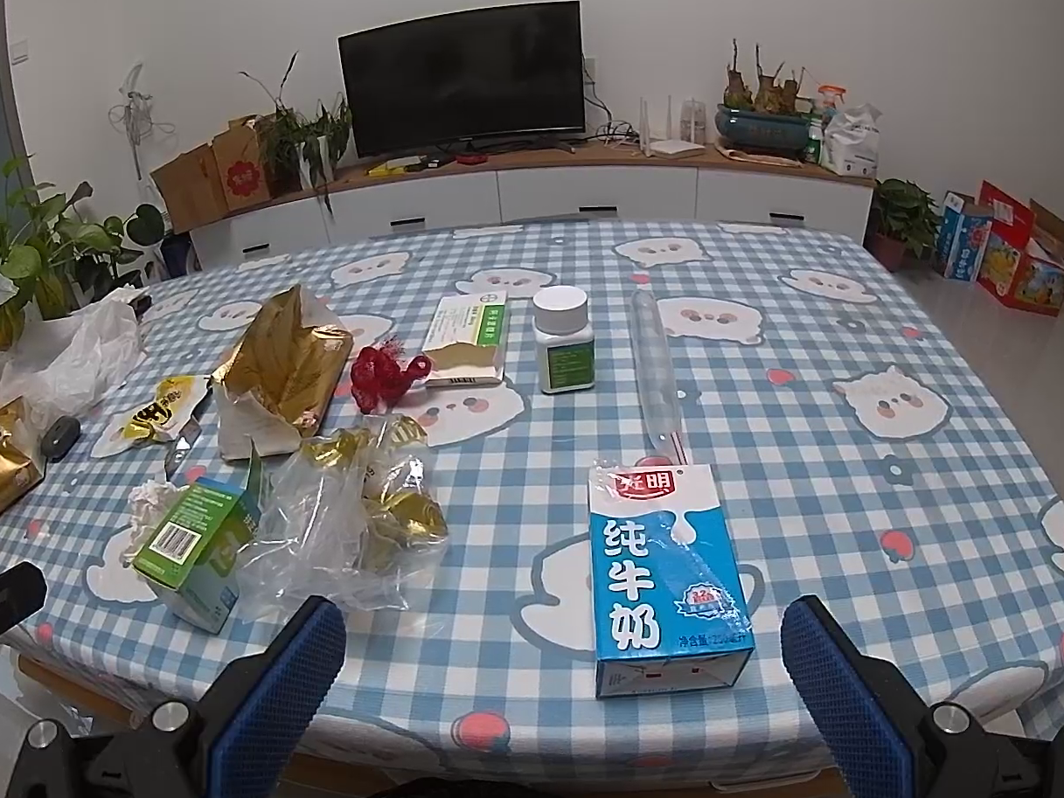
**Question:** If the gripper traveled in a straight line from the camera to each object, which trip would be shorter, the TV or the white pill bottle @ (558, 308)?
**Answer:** the white pill bottle

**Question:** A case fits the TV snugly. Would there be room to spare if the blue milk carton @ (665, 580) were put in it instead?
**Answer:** yes

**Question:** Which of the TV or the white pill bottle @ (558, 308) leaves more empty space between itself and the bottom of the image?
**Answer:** the TV

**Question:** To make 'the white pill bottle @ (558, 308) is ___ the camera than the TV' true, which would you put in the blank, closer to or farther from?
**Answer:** closer to

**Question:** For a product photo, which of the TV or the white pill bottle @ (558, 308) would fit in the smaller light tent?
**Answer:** the white pill bottle

